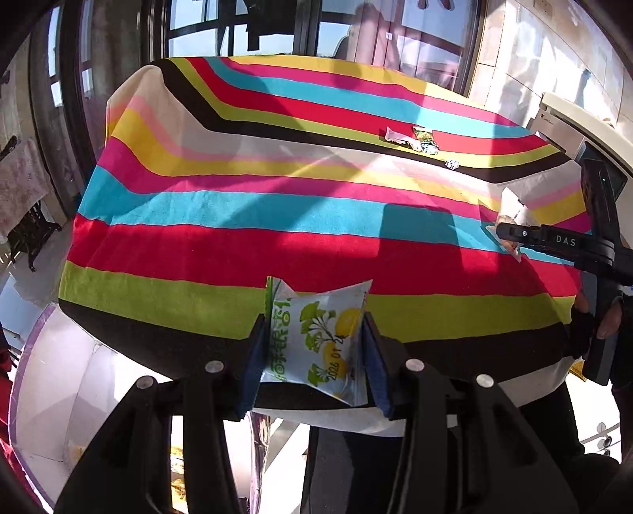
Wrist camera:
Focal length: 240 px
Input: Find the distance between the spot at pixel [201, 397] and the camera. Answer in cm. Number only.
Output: 6.0
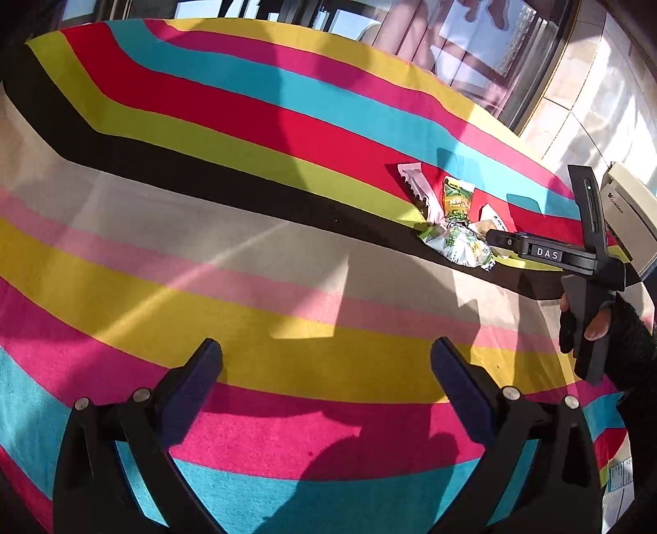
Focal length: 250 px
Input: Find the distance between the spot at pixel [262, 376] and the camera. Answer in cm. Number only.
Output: 11.5
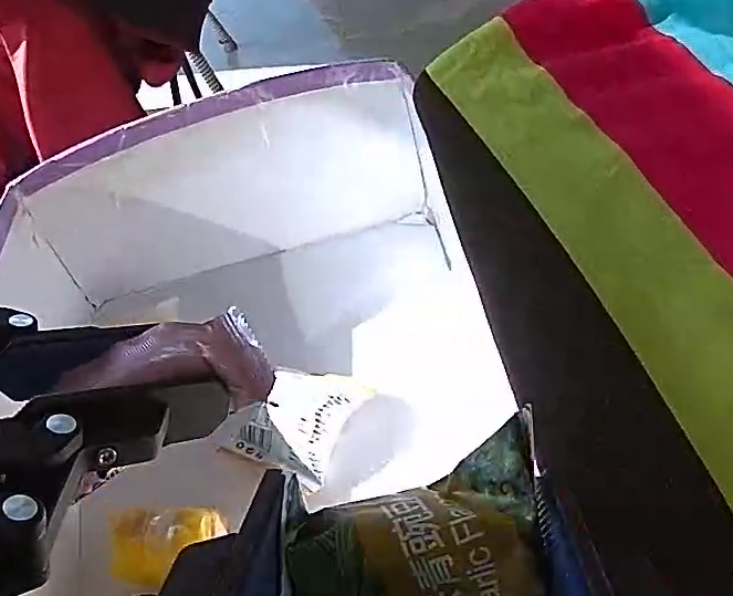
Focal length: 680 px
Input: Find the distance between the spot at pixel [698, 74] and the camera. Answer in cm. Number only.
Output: 25.6
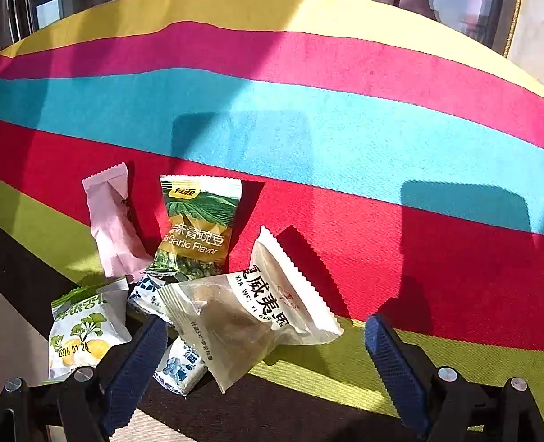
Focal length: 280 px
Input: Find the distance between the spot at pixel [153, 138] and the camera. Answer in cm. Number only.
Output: 18.5
